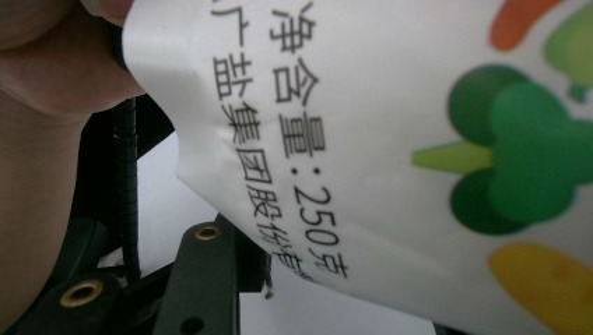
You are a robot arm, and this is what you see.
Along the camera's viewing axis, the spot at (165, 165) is 36 cm out.
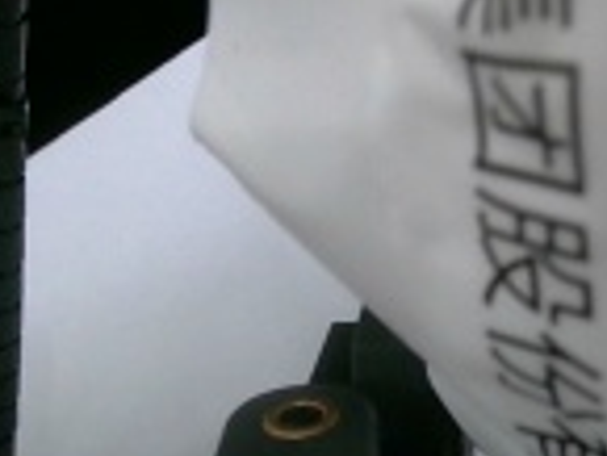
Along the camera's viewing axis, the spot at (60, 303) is 33 cm out.
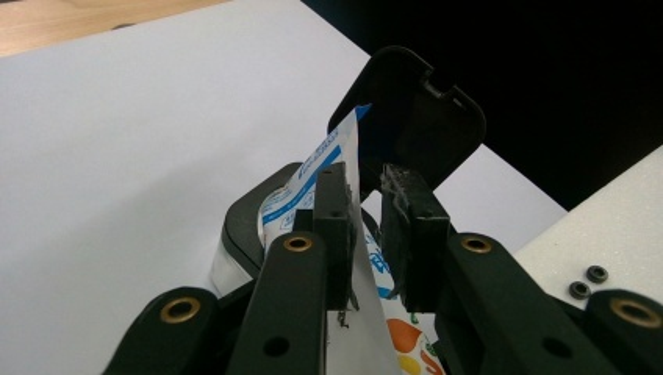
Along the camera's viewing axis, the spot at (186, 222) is 24 cm out.
